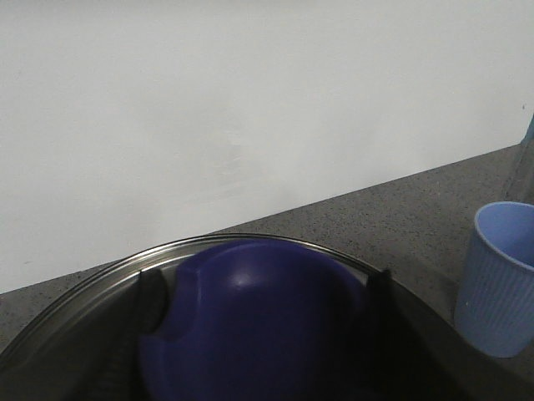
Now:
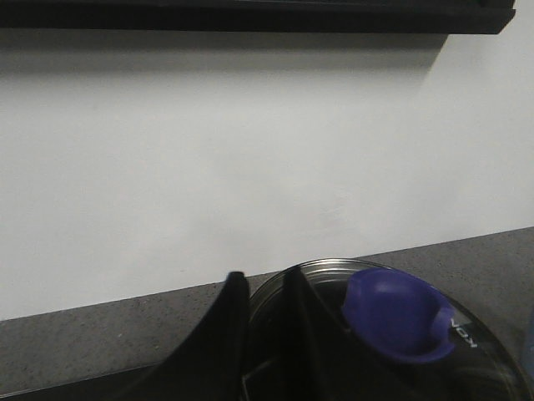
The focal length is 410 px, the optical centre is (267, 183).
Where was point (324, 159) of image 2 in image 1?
[204, 97]
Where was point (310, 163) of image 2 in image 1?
[186, 102]
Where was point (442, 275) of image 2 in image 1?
[365, 226]
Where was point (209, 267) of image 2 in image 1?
[68, 252]
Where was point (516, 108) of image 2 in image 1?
[439, 19]
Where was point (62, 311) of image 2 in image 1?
out of view
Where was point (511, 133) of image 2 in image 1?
[435, 51]
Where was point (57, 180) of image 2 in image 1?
out of view
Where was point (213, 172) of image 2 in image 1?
[37, 123]
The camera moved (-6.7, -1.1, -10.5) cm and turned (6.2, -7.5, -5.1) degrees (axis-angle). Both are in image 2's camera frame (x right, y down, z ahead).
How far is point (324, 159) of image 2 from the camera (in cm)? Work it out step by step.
In image 1: (204, 97)
Lens distortion: small
With the camera's turn undone = (204, 97) rotated by (-6.2, 7.5, 5.1) degrees = (264, 140)
Disparity in x = 264 − 324 = -60 px
Pixels from centre = 264 − 267 = -3 px
Depth = (focal length × move right − pixels from centre × move ahead) / disparity = (410 × (-6.7) − (-3) × (-10.5)) / (-60) = (-2747 − 31.5) / (-60) = -2778.5 / (-60) = 46.3 cm
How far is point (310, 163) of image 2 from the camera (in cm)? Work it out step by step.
In image 1: (186, 102)
Lens distortion: small
With the camera's turn undone = (186, 102) rotated by (-6.2, 7.5, 5.1) degrees = (247, 144)
Disparity in x = 247 − 310 = -63 px
Pixels from centre = 247 − 267 = -20 px
Depth = (focal length × move right − pixels from centre × move ahead) / disparity = (410 × (-6.7) − (-20) × (-10.5)) / (-63) = (-2747 − 210) / (-63) = -2957 / (-63) = 46.9 cm
